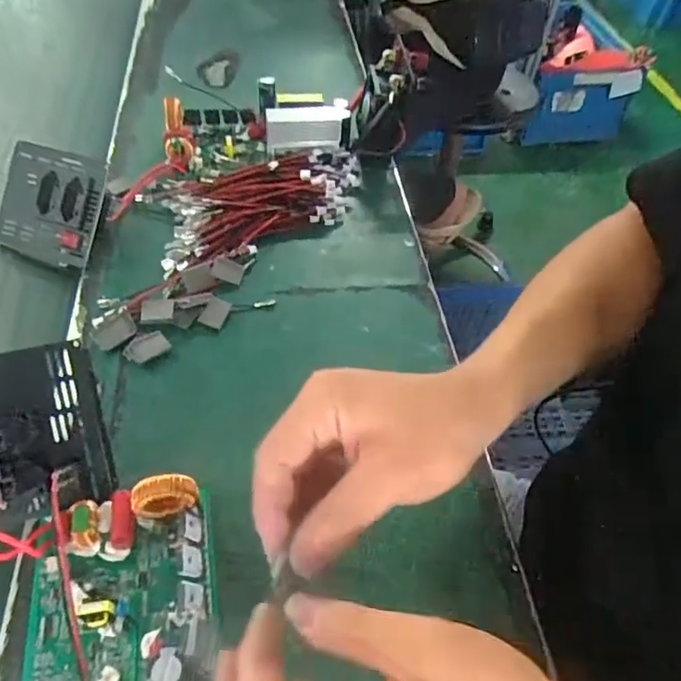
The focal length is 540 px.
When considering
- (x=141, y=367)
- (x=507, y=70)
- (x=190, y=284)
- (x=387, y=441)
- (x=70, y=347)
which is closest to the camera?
(x=387, y=441)

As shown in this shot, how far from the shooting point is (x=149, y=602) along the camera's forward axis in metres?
0.28

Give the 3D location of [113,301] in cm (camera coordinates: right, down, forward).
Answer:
(-17.5, -2.9, 41.3)

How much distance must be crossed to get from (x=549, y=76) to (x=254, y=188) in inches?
63.77

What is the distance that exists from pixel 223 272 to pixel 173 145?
166mm

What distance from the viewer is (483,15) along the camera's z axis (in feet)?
3.33

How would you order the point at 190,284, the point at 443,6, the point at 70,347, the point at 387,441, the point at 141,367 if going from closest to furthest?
the point at 387,441 → the point at 70,347 → the point at 141,367 → the point at 190,284 → the point at 443,6

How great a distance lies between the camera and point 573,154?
1988mm

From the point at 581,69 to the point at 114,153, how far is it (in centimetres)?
177.1

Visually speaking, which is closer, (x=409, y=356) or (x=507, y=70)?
(x=409, y=356)

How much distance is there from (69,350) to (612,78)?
209.6 centimetres

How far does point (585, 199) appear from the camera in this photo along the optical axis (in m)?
2.00

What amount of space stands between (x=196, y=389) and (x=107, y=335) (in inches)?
3.11

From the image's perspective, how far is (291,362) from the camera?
408 mm

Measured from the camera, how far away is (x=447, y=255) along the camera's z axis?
1502mm

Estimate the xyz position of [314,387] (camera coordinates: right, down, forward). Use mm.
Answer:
(-13, 22, 252)

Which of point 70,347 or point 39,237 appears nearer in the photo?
point 70,347

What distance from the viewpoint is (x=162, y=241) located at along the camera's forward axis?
0.47m

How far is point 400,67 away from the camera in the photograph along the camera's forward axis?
53.5 cm

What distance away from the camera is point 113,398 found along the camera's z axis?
0.37 meters

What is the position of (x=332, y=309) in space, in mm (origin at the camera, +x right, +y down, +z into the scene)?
(-7, -24, 436)

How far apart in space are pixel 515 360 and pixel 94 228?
35.4cm

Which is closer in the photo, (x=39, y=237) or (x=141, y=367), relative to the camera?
(x=141, y=367)
